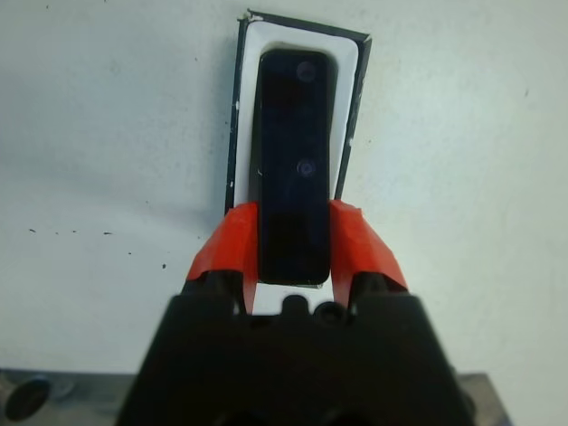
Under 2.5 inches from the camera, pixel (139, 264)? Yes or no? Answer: no
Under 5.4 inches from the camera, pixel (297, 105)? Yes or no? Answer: yes
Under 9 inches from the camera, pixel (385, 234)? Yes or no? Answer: yes
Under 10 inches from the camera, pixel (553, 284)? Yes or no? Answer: yes
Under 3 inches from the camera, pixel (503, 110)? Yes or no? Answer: no
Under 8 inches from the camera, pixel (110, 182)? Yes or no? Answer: yes
